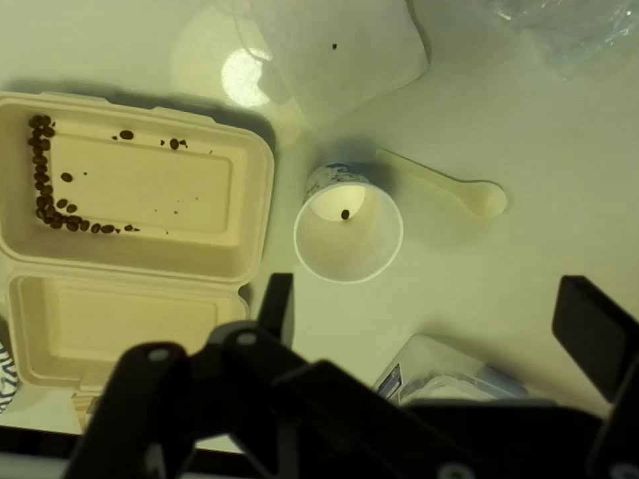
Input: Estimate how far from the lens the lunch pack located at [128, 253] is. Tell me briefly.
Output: Maybe 478 millimeters.
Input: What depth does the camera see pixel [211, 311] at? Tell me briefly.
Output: Roughly 526 millimeters from the viewpoint.
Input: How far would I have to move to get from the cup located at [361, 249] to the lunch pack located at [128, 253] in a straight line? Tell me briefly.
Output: It comes to 226 millimeters.
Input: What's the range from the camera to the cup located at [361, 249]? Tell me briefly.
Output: The cup located at [361, 249] sits about 440 millimeters away.
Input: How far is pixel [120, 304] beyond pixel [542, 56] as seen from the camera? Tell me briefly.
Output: By about 73 millimeters.
